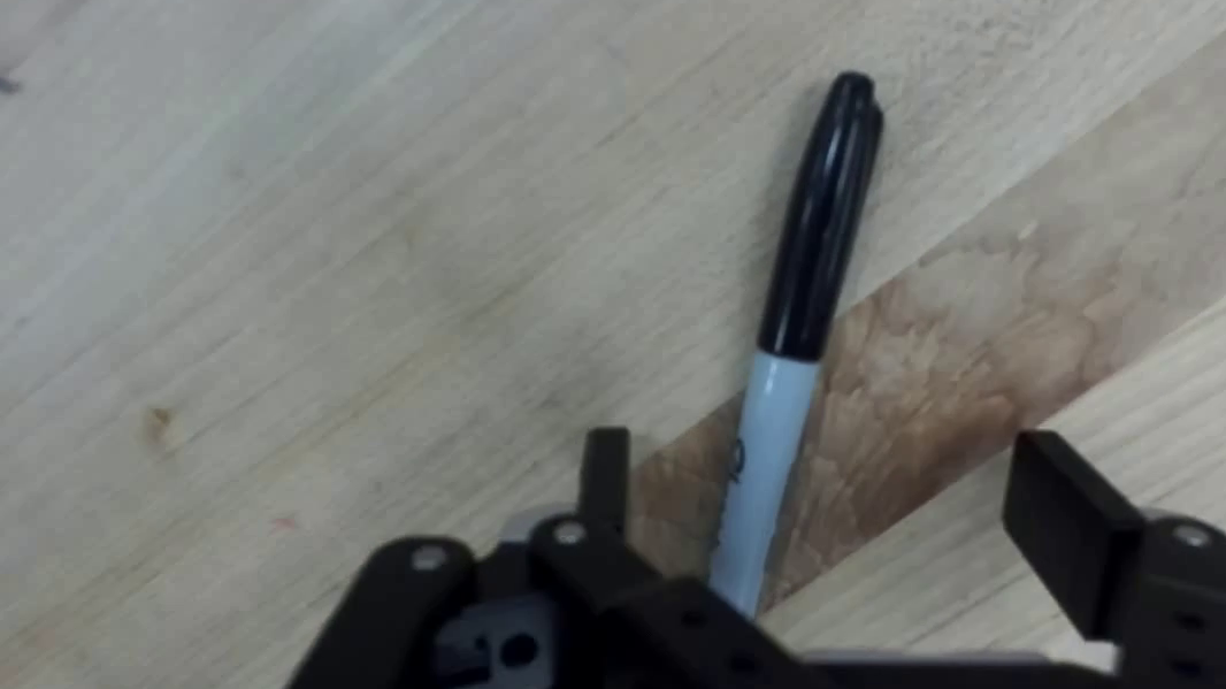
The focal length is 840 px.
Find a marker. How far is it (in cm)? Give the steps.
Location: (833, 177)
Opposite edges: (759, 333), (824, 350)
Apparent size = √((824 − 759)² + (350 − 333)²) = 67 px
Physical size ≈ 1.2 cm
Depth = focal length × physical size / apparent size = 840 × 1.2 / 67 = 15.0 cm
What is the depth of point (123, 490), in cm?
17.0
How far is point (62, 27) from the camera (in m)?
0.149
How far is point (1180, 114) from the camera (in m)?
0.155
